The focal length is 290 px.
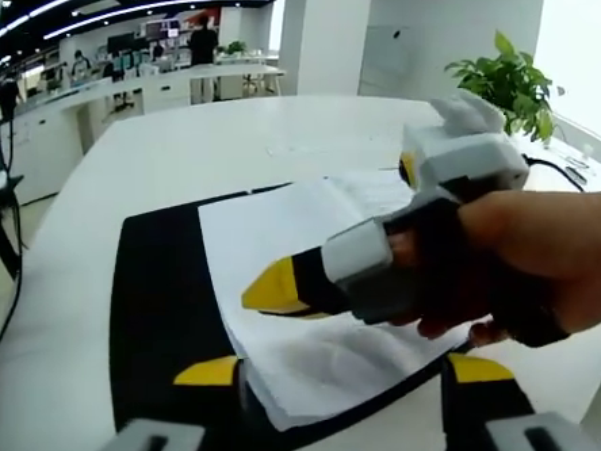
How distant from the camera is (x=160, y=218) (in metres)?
0.343

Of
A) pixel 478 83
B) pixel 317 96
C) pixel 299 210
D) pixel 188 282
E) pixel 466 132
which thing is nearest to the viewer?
pixel 466 132

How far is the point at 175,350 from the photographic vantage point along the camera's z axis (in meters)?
0.197

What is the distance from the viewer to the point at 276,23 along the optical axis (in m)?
5.625

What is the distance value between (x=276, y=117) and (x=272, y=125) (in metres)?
0.089

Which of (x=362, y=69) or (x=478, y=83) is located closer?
(x=478, y=83)

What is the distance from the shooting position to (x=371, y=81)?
10.919ft

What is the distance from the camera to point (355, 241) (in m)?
0.132

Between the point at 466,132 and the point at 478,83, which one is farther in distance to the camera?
the point at 478,83

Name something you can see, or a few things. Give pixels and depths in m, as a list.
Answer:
- potted plant [510, 80]: 0.602 m

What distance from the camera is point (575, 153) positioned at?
1.002 meters

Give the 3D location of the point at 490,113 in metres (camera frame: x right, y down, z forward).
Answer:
(0.111, -0.069, 0.133)

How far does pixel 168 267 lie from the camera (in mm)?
272

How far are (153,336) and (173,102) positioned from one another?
223.1 cm

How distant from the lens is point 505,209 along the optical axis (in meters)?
0.099

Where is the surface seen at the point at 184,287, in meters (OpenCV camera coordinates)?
(-0.112, 0.058, 0.252)

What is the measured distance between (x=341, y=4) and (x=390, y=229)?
303.7 cm

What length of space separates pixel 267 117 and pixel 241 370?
0.746 m
